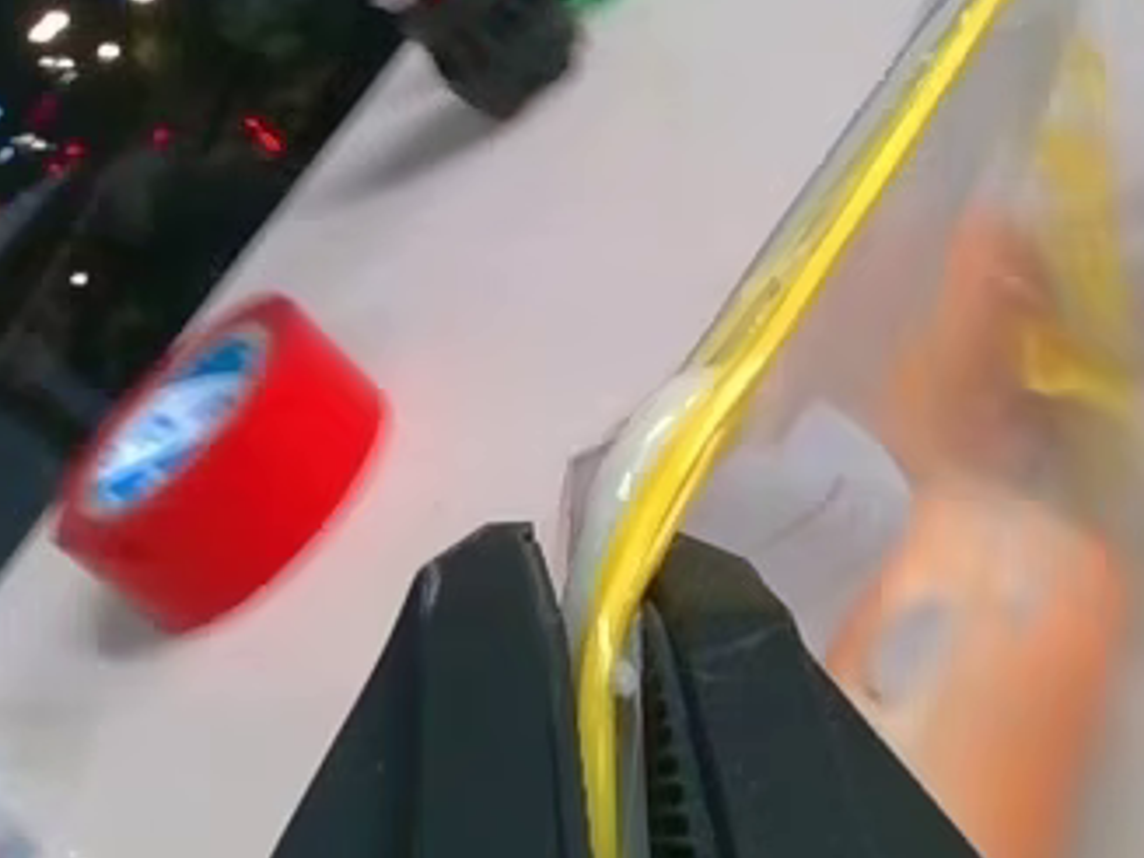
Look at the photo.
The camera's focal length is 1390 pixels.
[request] Does the red tape roll surpass 6 centimetres in width? (yes/no)
[reply] yes
